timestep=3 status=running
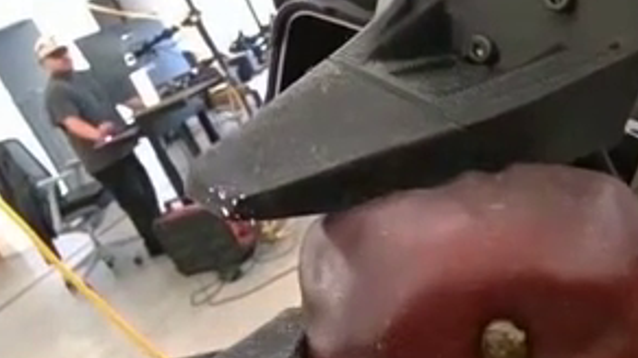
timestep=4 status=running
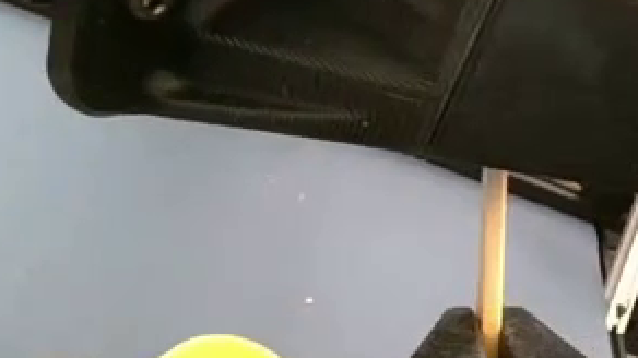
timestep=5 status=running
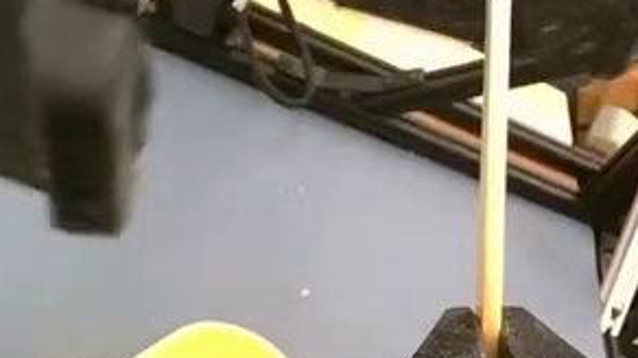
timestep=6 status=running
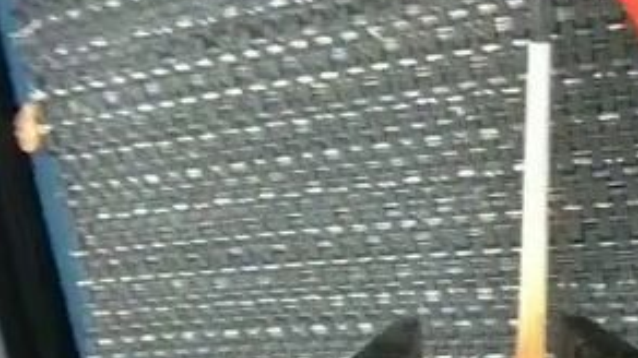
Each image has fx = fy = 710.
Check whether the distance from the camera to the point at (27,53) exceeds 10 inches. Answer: No.
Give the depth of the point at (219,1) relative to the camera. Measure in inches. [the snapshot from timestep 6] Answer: About 5.5 inches.
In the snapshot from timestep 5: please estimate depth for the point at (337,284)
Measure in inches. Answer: About 18.1 inches.
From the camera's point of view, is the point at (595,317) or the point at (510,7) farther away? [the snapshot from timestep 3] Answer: The point at (510,7).
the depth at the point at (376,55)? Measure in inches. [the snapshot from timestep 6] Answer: About 5.0 inches.
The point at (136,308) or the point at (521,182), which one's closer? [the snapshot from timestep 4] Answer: The point at (136,308).
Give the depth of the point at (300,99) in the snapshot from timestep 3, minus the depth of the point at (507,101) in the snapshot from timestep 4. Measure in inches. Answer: 1.1 inches.
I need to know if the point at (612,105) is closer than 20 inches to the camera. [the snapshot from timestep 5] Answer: No.
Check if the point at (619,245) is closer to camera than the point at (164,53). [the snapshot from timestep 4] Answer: No.
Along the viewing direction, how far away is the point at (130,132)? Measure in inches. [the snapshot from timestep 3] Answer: About 164.4 inches.
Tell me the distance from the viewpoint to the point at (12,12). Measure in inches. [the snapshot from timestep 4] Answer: About 20.1 inches.
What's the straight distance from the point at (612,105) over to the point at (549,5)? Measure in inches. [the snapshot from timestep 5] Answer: About 26.3 inches.
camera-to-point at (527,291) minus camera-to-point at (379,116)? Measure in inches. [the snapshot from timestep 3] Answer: About -1.1 inches.
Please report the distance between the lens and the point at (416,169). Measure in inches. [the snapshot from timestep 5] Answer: About 22.1 inches.
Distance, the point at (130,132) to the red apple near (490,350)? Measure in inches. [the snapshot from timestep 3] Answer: About 166.9 inches.
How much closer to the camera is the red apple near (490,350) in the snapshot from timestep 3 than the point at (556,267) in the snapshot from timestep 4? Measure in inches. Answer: 18.3 inches.
